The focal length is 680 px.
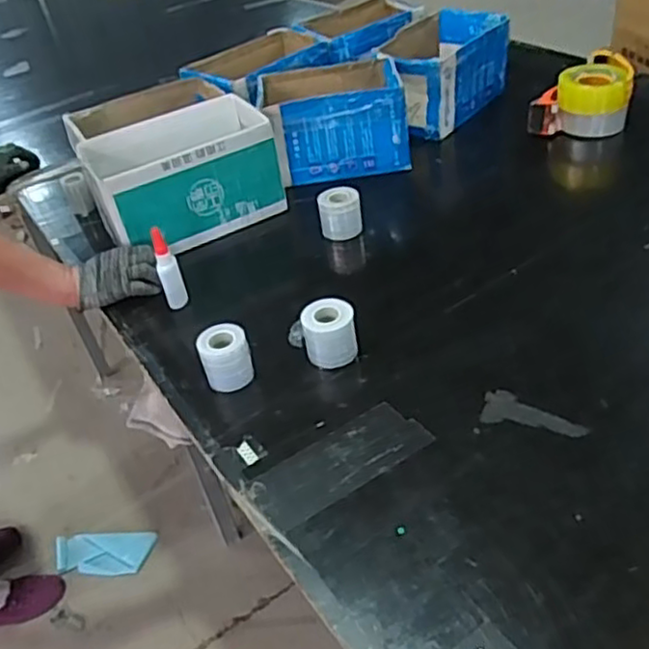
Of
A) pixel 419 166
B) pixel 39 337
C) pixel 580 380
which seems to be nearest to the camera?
pixel 580 380

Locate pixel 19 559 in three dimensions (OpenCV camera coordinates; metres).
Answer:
(-0.768, 0.593, 1.704)

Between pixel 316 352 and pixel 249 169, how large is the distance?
15.97 inches

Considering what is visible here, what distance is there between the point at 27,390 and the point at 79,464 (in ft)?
1.418

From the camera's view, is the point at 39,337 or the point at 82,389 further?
the point at 39,337

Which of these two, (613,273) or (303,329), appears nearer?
(303,329)

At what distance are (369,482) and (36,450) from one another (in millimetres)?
1572

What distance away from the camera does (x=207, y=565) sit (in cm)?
161.9

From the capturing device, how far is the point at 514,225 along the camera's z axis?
1100 mm

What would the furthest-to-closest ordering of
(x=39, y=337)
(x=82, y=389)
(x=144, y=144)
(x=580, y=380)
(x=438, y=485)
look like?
(x=39, y=337) → (x=82, y=389) → (x=144, y=144) → (x=580, y=380) → (x=438, y=485)

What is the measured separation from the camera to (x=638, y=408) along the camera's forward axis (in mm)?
769

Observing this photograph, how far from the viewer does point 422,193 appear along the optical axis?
4.512 ft

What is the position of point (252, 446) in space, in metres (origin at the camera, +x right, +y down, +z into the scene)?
(-0.084, 0.141, 0.788)

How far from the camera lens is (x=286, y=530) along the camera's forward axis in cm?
69.5

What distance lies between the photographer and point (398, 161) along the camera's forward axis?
1.258 m

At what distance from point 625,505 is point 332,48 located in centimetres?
111.3

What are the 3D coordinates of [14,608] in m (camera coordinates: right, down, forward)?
(-0.723, 0.663, 1.579)

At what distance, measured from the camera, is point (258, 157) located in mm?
1135

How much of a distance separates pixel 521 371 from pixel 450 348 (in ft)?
0.311

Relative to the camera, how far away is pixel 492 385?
0.820 m

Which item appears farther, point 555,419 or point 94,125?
point 94,125

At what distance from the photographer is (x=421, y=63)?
1.291 meters

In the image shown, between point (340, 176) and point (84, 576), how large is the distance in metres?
1.153
